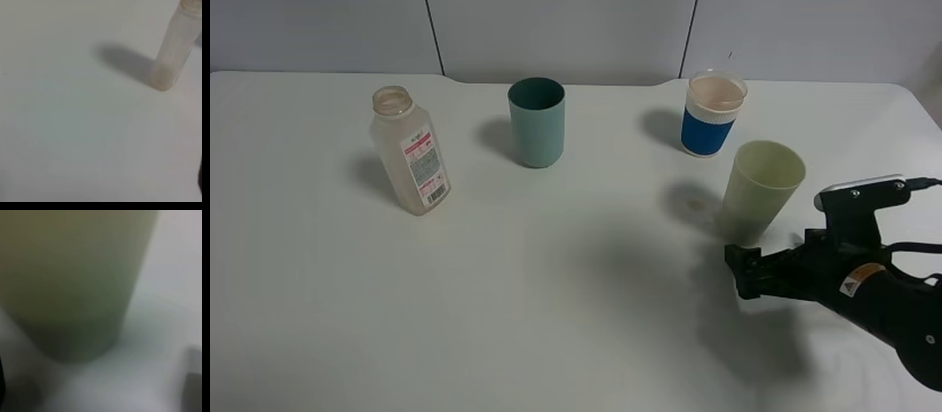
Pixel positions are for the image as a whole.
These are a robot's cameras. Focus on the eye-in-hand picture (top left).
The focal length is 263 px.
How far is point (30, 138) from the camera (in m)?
0.339
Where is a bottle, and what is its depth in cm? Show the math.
Pixel: (175, 47)
Endpoints: (164, 36), (192, 48)
Size in pixels = √((192 - 164)² + (48 - 36)²) = 30 px
True size ≈ 3.9 cm
Depth = focal length × true size / size in pixels = 263 × 3.9 / 30 = 34.2 cm
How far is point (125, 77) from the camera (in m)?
0.414
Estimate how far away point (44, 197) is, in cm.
29.1
